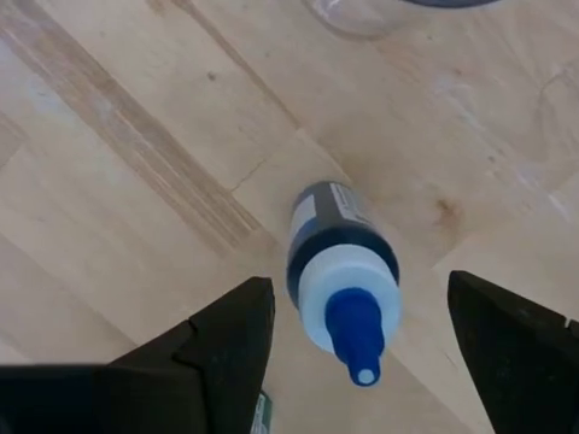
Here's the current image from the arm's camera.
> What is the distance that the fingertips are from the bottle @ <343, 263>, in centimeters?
around 1.7 cm
